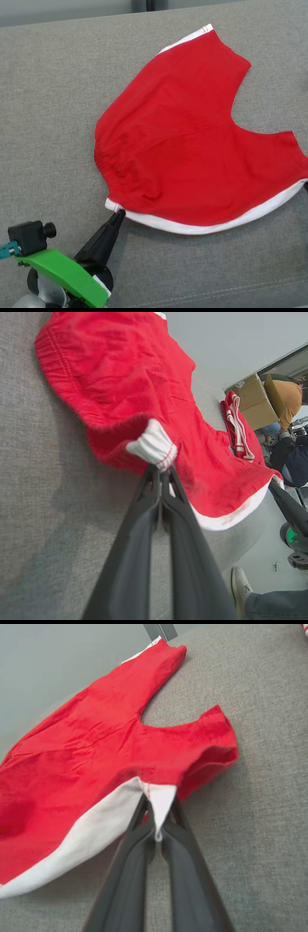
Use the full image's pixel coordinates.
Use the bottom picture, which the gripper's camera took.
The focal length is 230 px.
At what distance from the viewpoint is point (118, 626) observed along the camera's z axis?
1.979 ft

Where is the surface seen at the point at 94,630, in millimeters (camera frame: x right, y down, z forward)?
(-164, -404, 609)

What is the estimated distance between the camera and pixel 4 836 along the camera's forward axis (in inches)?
8.60

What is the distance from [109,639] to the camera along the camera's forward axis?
62.8 cm

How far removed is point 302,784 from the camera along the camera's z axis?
13.5cm

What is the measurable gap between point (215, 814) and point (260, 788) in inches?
1.29

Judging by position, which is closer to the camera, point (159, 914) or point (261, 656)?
point (159, 914)

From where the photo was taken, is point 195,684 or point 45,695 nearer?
point 195,684

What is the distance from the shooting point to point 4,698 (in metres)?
0.75

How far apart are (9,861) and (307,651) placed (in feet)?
0.99

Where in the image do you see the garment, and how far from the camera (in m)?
(77, 764), 0.242 m

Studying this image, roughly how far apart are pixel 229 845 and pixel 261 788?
0.04 metres

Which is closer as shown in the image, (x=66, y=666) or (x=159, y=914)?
(x=159, y=914)

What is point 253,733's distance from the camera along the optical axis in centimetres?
16.7

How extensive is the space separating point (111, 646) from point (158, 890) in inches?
26.84

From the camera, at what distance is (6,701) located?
75.9 centimetres

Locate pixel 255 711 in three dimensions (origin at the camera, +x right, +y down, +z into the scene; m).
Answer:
(0.078, -0.052, 0.176)

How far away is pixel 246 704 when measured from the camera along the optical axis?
7.22 inches
